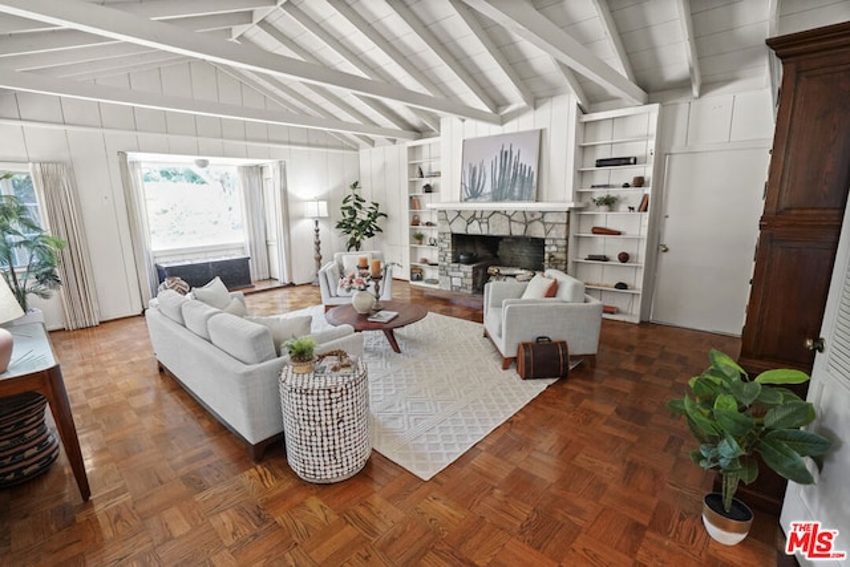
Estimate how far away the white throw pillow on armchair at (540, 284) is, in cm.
395.7
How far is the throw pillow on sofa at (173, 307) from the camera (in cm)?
324.6
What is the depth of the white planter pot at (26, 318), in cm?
317.0
